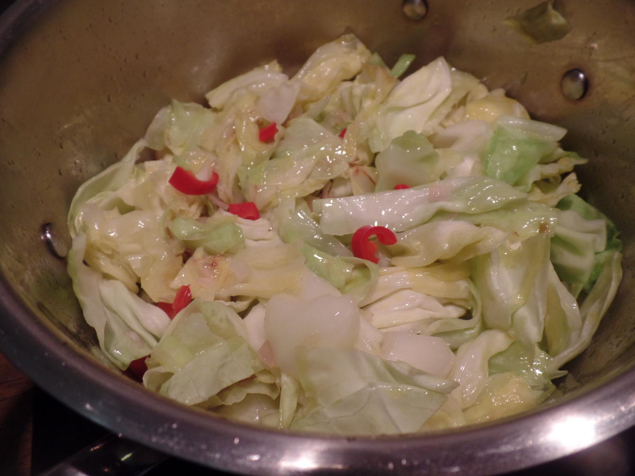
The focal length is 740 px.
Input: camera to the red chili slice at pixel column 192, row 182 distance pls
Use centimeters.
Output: 28.2 cm.
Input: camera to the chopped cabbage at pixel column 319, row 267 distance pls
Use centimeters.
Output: 25.8 cm.
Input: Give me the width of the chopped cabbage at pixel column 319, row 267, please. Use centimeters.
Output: 19.6 cm.
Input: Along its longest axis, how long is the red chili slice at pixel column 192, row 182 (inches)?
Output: 0.7 in.
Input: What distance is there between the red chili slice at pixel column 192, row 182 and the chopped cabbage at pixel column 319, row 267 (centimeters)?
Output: 6.3 cm.
